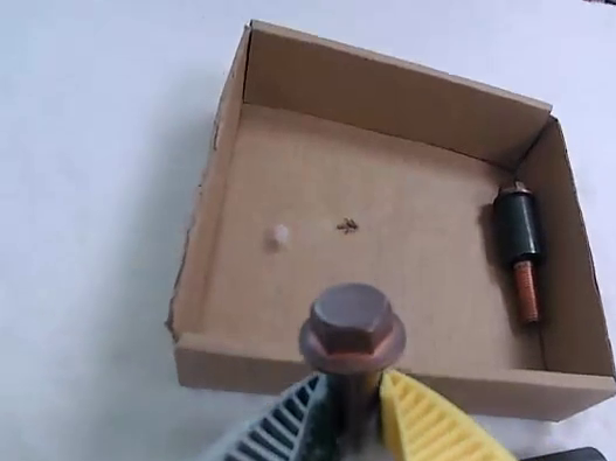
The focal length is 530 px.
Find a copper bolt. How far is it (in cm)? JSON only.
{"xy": [352, 329], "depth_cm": 10.4}
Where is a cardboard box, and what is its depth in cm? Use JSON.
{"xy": [386, 88], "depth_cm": 25.6}
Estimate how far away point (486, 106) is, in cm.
26.1
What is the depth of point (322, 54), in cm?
24.0
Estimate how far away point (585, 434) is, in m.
0.23
